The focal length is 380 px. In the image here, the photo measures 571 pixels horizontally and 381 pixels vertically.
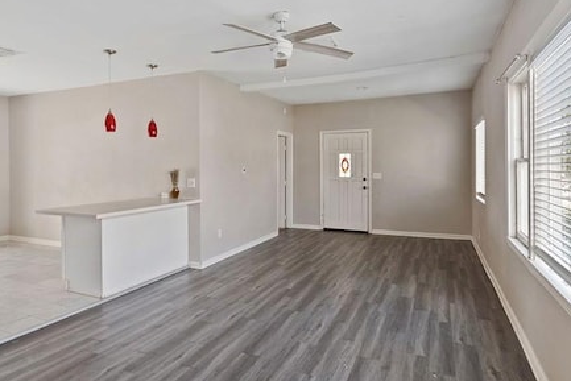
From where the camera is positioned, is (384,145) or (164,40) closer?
(164,40)

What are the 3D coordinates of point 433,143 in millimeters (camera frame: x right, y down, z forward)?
(2635, -888, 7152)

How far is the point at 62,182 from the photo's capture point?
6259mm

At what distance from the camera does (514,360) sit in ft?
9.61

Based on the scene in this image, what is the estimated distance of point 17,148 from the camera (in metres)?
6.64

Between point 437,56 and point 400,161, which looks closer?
point 437,56

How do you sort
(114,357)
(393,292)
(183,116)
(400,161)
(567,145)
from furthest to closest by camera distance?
(400,161)
(183,116)
(393,292)
(114,357)
(567,145)

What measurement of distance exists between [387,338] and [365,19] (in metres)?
2.74

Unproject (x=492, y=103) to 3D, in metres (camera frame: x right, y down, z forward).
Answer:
(2.29, -0.99, 4.44)

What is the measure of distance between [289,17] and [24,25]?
8.16ft

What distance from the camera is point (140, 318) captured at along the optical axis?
3491mm

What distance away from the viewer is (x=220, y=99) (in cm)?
552

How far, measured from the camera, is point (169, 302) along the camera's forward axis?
3898 millimetres

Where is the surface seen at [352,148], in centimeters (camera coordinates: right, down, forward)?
(132, -87, 778)

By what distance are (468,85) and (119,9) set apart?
555cm

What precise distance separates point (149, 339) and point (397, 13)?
11.3 feet

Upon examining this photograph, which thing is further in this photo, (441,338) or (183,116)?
(183,116)

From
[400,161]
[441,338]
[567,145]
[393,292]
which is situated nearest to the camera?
[567,145]

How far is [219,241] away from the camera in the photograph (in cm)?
558

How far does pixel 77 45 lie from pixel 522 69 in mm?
4220

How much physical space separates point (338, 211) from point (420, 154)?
191cm

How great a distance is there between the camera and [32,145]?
21.3 feet

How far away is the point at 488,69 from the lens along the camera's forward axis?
4.75 metres
